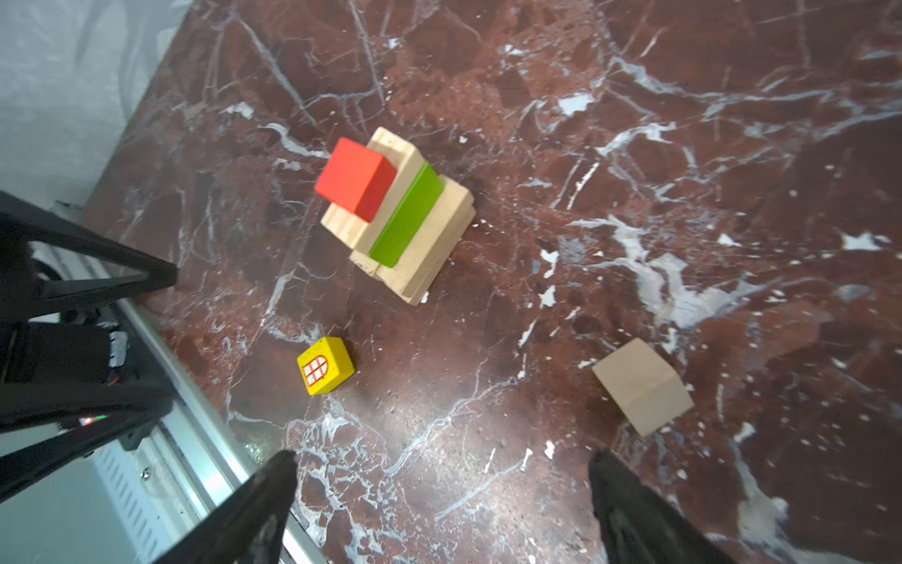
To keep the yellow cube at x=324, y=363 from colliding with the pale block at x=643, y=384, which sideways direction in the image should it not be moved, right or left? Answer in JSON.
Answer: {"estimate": "right"}
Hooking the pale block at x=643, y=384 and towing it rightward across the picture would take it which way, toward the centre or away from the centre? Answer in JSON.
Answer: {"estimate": "away from the centre"}
